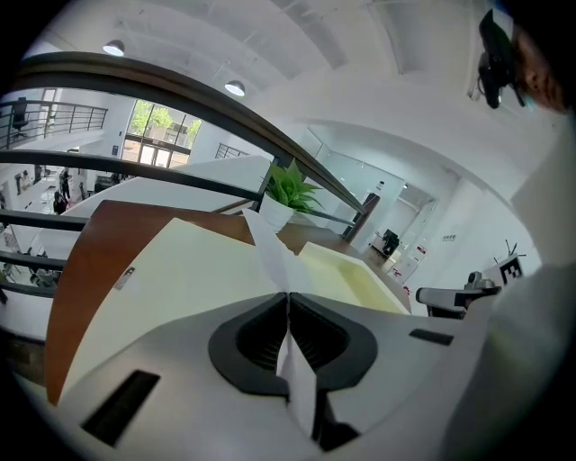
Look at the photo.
Let me know the depth of point [289, 113].
Answer:
Approx. 2686 millimetres
Estimate the camera's range to point [247, 245].
Answer:
Approx. 292 millimetres
camera to point [314, 234] distance pls
Answer:
Approx. 612 millimetres
ok so point [330, 303] and point [409, 182], which one is further away from the camera in this shot
Answer:
Point [409, 182]
What's the distance from my viewpoint to point [383, 132]?
Answer:
Approx. 1445 millimetres
Along the viewing direction, how far away is point [230, 333]?
Answer:
Approx. 56 millimetres
